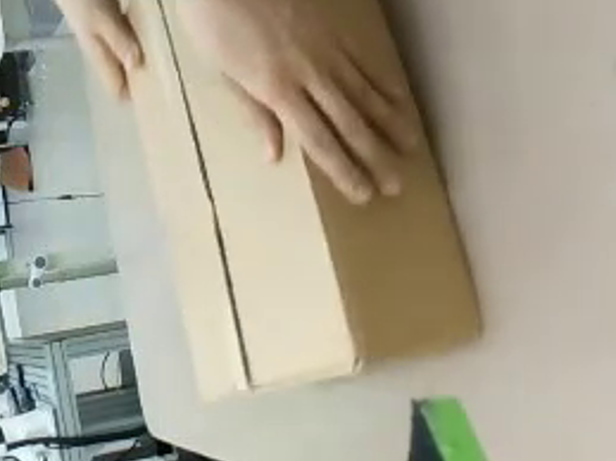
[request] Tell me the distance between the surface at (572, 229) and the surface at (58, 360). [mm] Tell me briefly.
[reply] Approximately 2143 millimeters.
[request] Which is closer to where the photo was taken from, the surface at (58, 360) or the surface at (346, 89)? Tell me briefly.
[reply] The surface at (346, 89) is in front.
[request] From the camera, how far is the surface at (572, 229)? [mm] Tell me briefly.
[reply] About 472 millimeters.
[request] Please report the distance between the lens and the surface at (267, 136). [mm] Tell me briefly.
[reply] Depth: 536 millimeters.
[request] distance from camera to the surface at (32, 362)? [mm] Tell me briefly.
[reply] It's 2555 millimeters away.
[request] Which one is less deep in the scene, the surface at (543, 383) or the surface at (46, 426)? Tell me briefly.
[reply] Looks like the surface at (543, 383).
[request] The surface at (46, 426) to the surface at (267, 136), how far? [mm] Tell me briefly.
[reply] About 2108 millimeters apart.
